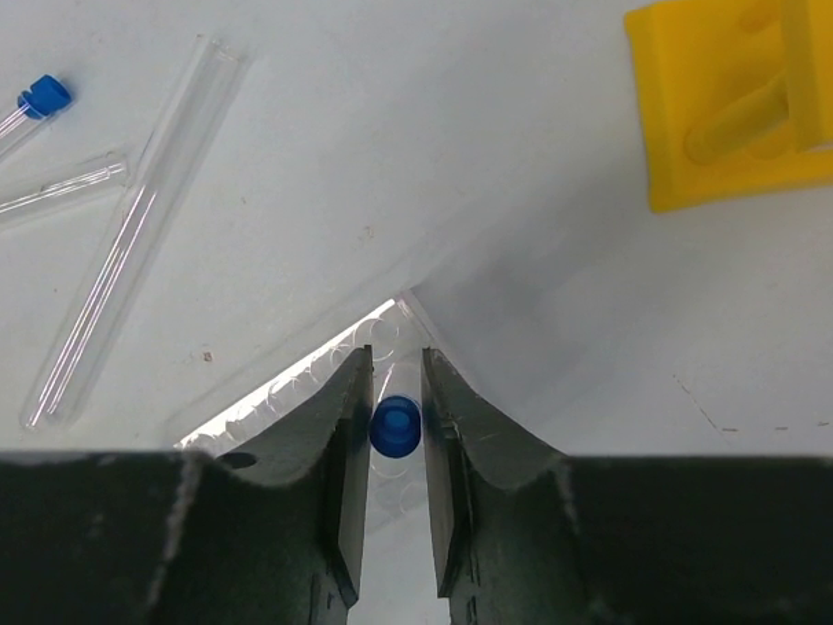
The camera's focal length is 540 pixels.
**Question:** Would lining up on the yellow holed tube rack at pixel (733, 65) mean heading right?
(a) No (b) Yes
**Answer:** b

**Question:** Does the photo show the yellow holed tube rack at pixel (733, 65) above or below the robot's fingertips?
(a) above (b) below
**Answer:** a

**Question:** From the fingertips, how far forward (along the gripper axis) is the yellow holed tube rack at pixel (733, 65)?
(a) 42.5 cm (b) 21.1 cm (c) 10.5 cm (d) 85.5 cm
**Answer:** c

